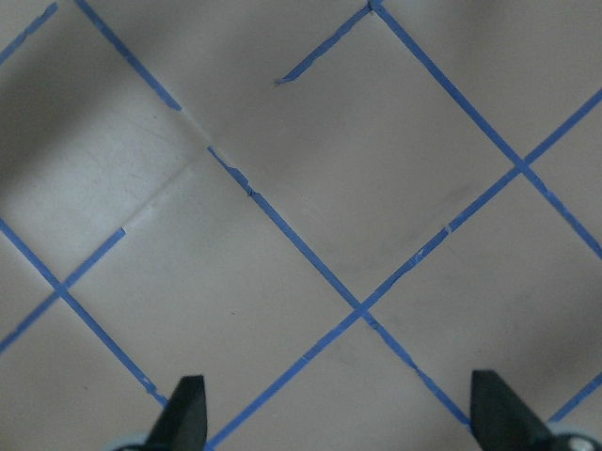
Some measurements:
I need the actual distance from the surface at (98, 313) to the surface at (275, 146), not the on-screen one. 28.0cm
I need the actual distance from the surface at (287, 401) to the surface at (139, 221), not the on-screen one. 26.6cm
I need the actual distance from the surface at (36, 385) to the surface at (16, 345), not the on-screen one. 5.3cm
Depth of the surface at (275, 146) from the viewer? 49.0cm
Along the viewing direction, how far away is the surface at (467, 233)? 48.5cm
How far into the scene is the surface at (139, 221), counting from the camera? 49.9cm
The surface at (16, 345) is how far from the camera? 50.9cm
Give the depth of the surface at (287, 401) relative to the camera. 49.9cm
